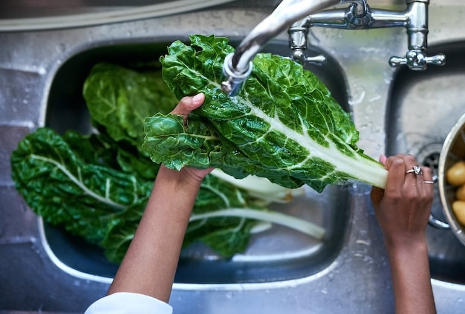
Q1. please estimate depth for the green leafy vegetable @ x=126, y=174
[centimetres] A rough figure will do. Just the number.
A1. 91

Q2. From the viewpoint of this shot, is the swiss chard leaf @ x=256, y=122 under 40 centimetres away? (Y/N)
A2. N

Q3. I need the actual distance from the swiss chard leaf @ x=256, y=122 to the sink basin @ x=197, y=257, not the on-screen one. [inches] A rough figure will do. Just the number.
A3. 14

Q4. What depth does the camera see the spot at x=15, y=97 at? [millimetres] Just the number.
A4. 950

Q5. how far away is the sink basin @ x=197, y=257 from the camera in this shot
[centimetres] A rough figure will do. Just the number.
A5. 99

